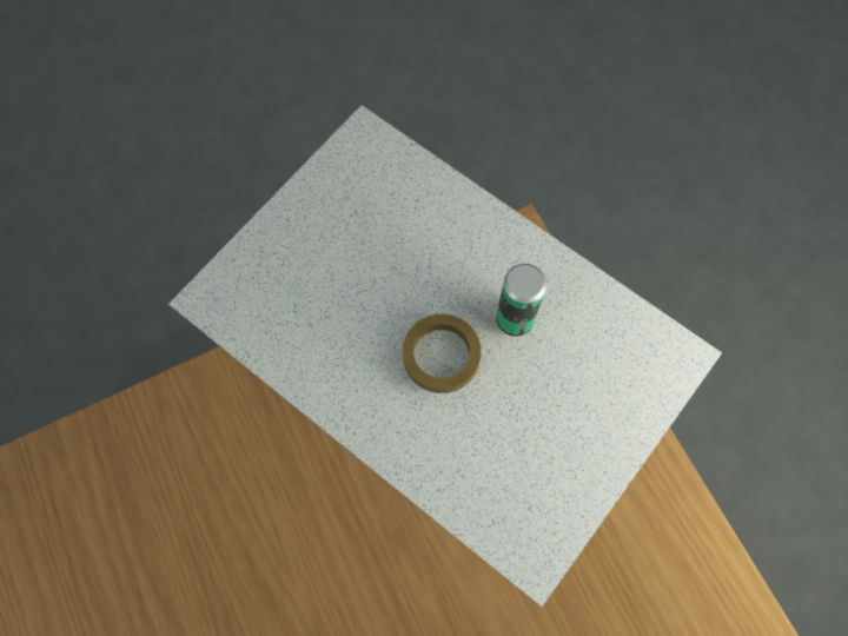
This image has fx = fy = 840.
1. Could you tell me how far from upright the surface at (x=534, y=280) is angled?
~90 deg
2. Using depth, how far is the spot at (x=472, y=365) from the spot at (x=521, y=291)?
~5in
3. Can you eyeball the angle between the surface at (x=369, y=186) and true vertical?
~90 deg
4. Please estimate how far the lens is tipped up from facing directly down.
~21 deg
